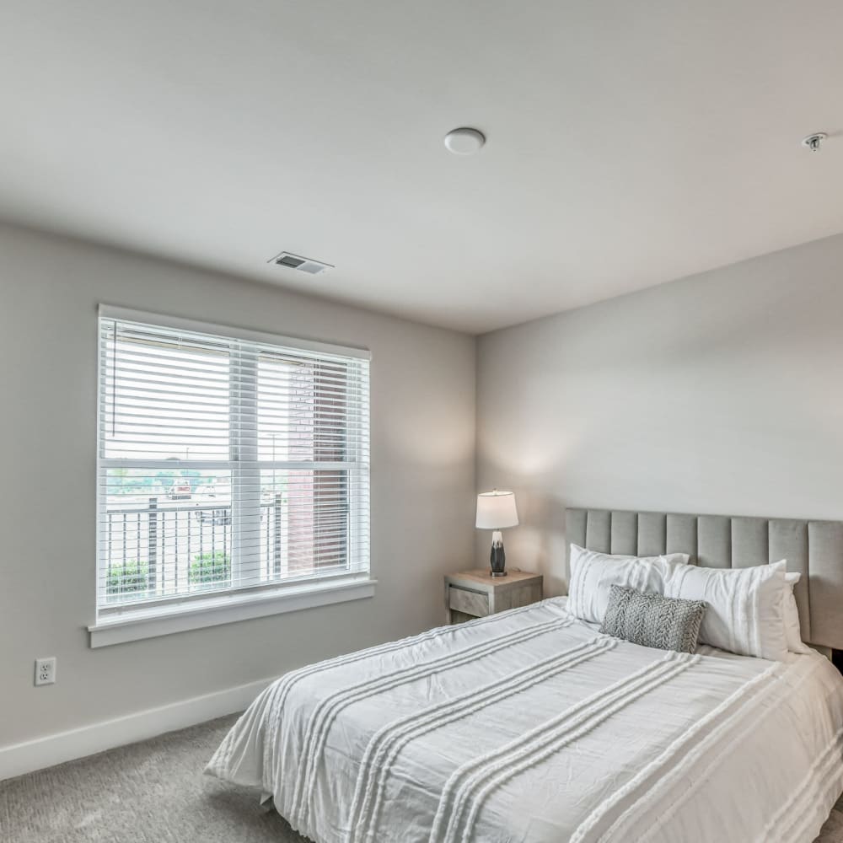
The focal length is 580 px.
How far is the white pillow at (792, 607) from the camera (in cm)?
268.6
